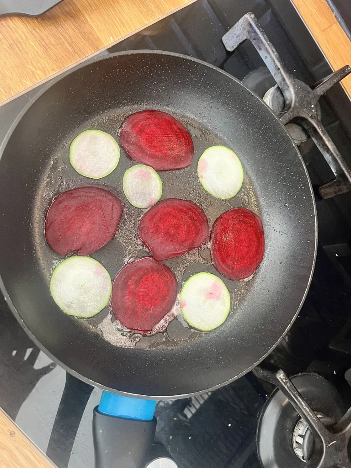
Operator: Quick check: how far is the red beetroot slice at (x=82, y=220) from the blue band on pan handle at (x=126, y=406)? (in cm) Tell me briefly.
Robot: Just about 15.3 centimetres.
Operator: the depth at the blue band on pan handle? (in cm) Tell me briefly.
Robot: Around 35.3 centimetres.
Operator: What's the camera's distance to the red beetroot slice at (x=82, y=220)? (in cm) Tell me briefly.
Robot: About 37.5 centimetres from the camera.
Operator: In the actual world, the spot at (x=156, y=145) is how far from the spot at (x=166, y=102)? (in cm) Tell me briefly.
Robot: Around 4.4 centimetres.
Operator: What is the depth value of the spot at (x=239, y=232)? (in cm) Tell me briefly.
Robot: Around 40.4 centimetres.
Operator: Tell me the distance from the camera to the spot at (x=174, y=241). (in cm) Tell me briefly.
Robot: Roughly 39.4 centimetres from the viewpoint.
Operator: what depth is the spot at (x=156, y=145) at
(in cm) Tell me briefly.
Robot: I'd estimate 39.6 centimetres.
